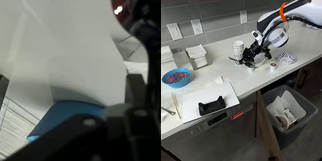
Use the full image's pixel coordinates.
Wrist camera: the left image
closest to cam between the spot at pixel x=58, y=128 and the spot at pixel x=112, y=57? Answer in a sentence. Between the spot at pixel x=112, y=57 and the spot at pixel x=58, y=128, the nearer to the camera turns out to be the spot at pixel x=58, y=128.
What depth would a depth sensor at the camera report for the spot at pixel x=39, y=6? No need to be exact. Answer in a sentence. The camera sees the spot at pixel x=39, y=6 at a depth of 311 mm.
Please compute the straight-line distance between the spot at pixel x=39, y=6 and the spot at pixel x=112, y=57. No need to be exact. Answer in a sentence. The distance from the spot at pixel x=39, y=6 to the spot at pixel x=112, y=57 is 106 mm.
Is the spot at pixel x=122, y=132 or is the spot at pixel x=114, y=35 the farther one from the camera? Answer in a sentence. Between the spot at pixel x=114, y=35 and the spot at pixel x=122, y=132, the one that lies farther from the camera is the spot at pixel x=114, y=35.
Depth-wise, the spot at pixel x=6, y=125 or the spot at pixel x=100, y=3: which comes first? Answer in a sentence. From the camera's viewpoint, the closer of the spot at pixel x=6, y=125 and the spot at pixel x=100, y=3 is the spot at pixel x=100, y=3.
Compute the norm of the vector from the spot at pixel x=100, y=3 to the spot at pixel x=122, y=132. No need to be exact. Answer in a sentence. The segment joining the spot at pixel x=100, y=3 and the spot at pixel x=122, y=132 has a length of 180 mm.
